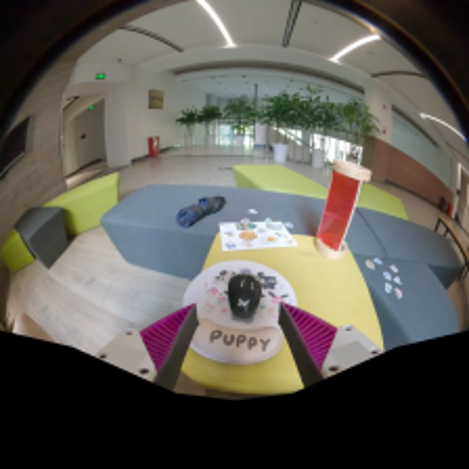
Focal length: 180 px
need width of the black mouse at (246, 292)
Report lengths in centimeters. approximately 5.6cm
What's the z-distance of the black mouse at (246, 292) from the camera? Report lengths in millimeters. approximately 312mm
